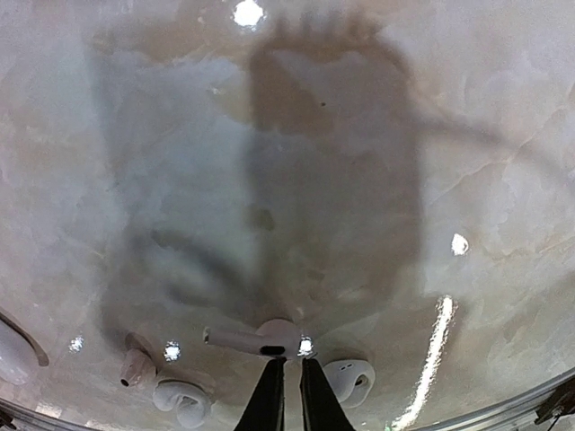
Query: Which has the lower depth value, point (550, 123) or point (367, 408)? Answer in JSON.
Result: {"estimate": "point (550, 123)"}
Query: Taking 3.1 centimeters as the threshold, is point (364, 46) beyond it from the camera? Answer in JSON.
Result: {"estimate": true}
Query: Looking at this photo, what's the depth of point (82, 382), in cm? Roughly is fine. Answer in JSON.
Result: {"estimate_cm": 13}
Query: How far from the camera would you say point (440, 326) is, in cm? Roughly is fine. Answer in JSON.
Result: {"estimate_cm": 10}
